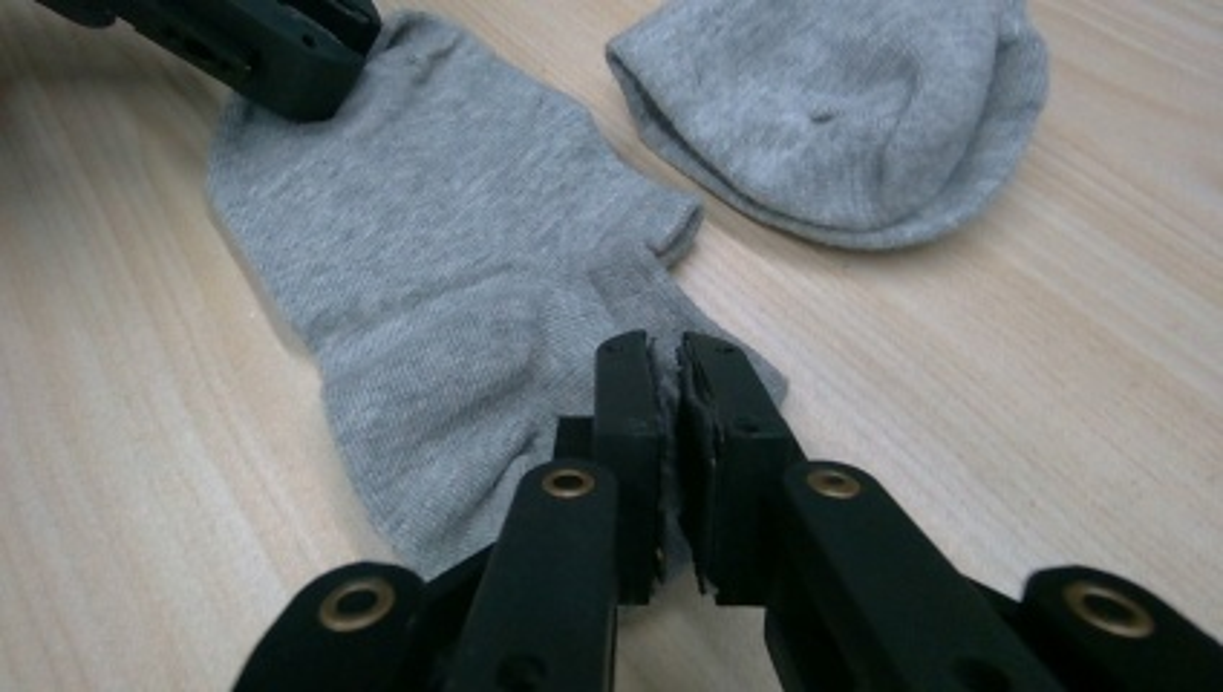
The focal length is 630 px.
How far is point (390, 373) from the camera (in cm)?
9.8
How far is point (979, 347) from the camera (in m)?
0.122
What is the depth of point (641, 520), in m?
0.073
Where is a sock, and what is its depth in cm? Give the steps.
Pixel: (843, 111)
Edge pixels: (638, 125), (1034, 125)
Apparent size = 1034 - 638 = 396 px
Physical size ≈ 8.1 cm
Depth = focal length * physical size / apparent size = 630 * 8.1 / 396 = 12.9 cm
